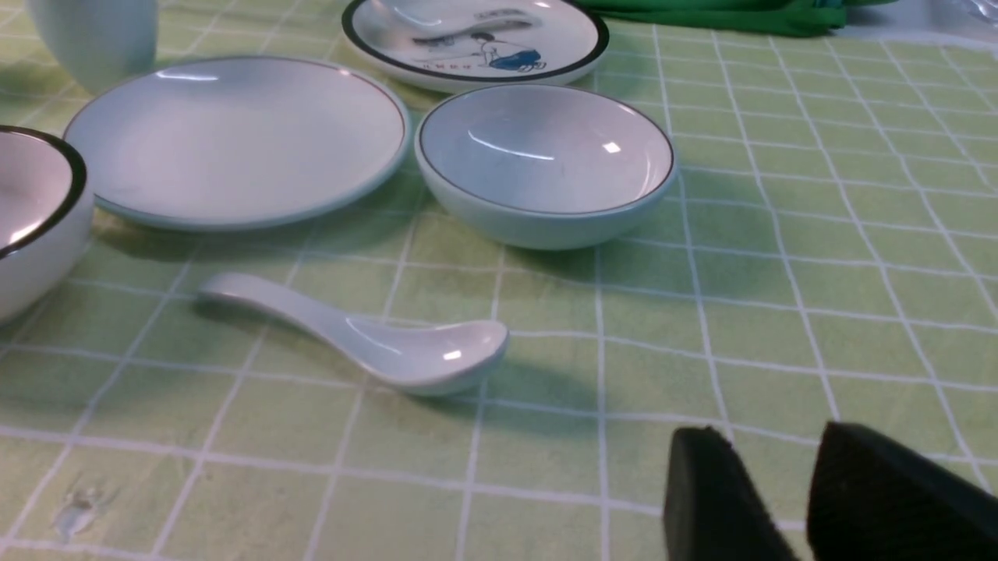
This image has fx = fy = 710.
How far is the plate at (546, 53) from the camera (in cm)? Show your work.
Real size ≈ 17.3 cm
Edge pixels: (352, 46), (606, 46)
Size in pixels = 606 - 352 = 254 px
Depth = focal length · real size / size in pixels = 710 · 17.3 / 254 = 48.4 cm
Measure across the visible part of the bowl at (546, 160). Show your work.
Real size ≈ 12.3 cm
Edge pixels: (419, 167), (675, 167)
Size in pixels = 675 - 419 = 256 px
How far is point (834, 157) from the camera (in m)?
0.449
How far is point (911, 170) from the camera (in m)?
0.446
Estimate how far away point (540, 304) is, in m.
0.327
